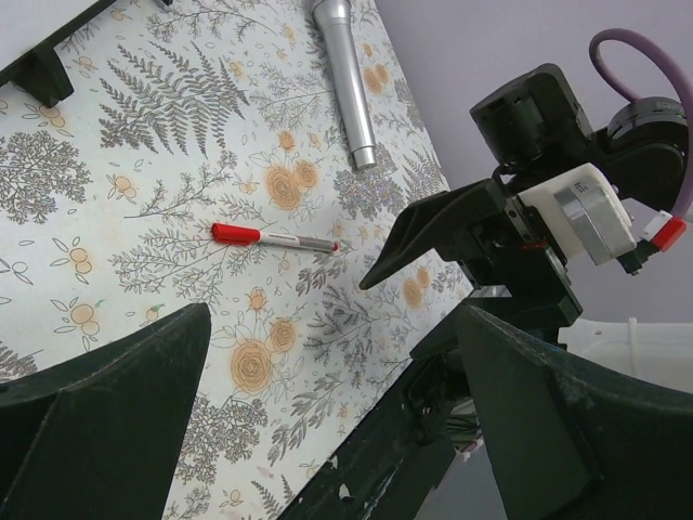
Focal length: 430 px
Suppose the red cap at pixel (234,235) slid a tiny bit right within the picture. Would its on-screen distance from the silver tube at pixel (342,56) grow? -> no
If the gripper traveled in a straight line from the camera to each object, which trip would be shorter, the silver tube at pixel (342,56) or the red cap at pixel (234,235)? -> the red cap
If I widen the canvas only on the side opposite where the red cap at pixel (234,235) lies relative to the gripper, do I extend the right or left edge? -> right
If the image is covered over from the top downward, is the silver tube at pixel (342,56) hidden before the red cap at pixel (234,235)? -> yes
